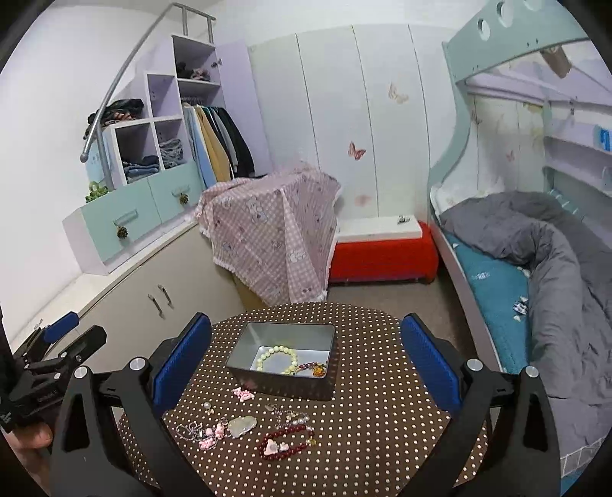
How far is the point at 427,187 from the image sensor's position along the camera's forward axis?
146.3 centimetres

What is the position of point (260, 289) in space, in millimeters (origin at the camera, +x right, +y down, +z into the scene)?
(-235, 210, 1230)

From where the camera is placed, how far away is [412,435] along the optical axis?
20.0 centimetres

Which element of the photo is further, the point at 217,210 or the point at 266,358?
the point at 217,210

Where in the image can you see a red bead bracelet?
(287,439)

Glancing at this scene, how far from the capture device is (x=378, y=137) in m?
1.402

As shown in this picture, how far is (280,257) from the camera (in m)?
1.109

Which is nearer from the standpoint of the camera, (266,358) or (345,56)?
(266,358)

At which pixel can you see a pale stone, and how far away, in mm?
[240,426], 248 mm

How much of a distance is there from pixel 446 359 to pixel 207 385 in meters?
0.383

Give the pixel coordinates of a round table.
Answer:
[382, 439]

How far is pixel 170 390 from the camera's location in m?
0.062

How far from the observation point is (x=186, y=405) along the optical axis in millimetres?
287

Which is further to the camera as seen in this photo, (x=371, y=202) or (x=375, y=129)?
(x=371, y=202)

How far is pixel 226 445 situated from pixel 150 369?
28.1 cm

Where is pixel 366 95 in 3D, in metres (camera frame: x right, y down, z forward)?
(0.406, -1.015, 1.281)

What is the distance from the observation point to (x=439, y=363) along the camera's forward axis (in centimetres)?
6.9

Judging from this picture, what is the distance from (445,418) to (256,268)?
1.077 m

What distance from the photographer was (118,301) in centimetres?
63.9

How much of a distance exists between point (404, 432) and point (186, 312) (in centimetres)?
102.0

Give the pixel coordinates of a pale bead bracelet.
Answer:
(277, 359)
